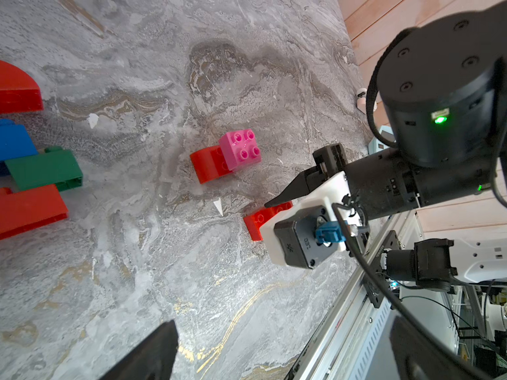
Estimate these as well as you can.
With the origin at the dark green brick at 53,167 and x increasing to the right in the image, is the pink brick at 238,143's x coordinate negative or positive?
positive
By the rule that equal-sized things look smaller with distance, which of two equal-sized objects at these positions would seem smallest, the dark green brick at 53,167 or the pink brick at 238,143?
the pink brick
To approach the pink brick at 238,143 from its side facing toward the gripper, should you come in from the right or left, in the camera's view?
right
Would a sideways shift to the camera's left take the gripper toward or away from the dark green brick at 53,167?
toward
